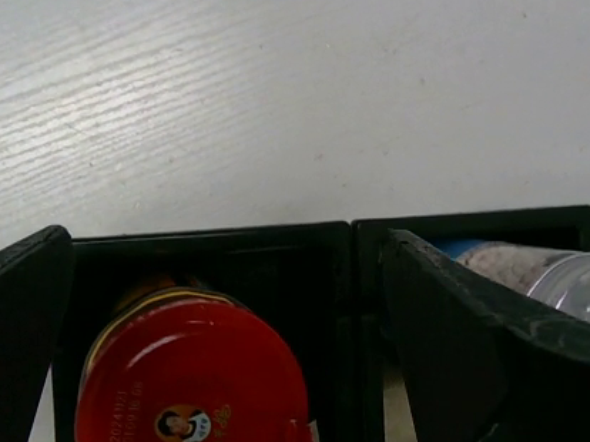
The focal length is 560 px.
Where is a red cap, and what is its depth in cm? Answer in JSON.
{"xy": [191, 414], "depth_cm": 15.2}
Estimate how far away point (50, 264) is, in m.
0.132
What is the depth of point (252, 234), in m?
0.222
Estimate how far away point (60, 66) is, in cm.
28.2
